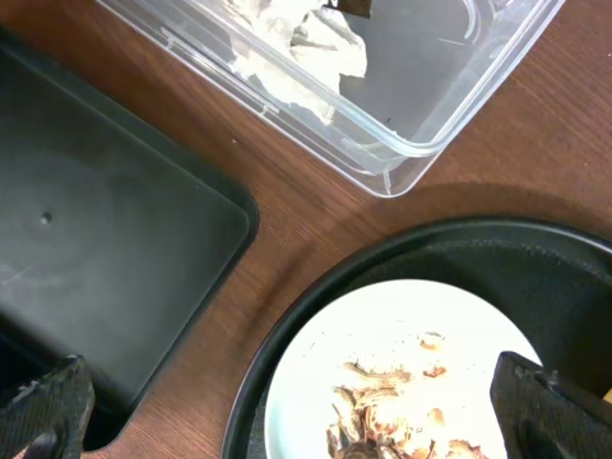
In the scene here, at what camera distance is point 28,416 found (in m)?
0.072

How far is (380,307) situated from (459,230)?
76 millimetres

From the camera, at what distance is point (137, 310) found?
283 mm

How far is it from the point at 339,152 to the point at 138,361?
20.2 centimetres

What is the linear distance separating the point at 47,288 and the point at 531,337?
33.8cm

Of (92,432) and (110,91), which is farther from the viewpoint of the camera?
(110,91)

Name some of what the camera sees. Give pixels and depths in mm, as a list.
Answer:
- shallow black tray (54, 217): 285 mm

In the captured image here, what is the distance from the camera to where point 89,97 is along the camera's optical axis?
11.26 inches

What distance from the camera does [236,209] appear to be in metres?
0.290

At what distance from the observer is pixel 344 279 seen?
0.919ft

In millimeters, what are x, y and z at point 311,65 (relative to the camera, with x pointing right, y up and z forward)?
(4, 112, 283)

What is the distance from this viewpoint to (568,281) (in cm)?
29.4

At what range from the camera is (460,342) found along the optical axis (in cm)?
27.9

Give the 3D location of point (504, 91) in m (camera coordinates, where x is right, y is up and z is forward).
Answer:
(0.147, 0.103, 0.310)

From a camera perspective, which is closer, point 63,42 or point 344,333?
point 344,333

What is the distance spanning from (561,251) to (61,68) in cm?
36.9

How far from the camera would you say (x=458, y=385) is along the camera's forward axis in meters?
0.276
